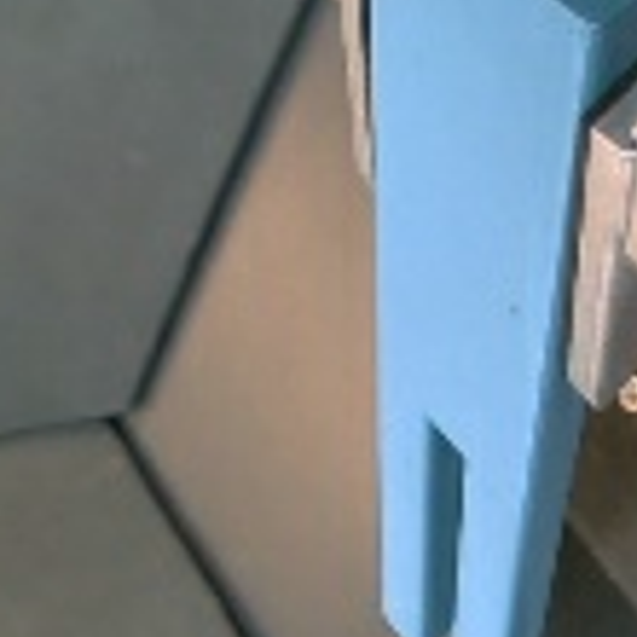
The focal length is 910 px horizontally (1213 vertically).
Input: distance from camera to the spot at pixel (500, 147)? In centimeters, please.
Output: roughly 11.9 cm
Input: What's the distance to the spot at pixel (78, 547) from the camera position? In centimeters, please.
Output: roughly 45.5 cm
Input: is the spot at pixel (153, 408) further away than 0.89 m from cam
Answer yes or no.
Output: no
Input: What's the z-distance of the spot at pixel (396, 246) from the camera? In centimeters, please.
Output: roughly 15.0 cm
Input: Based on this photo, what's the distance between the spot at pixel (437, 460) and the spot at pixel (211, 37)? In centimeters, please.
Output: roughly 25.8 cm
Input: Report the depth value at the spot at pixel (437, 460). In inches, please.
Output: roughly 6.9 in
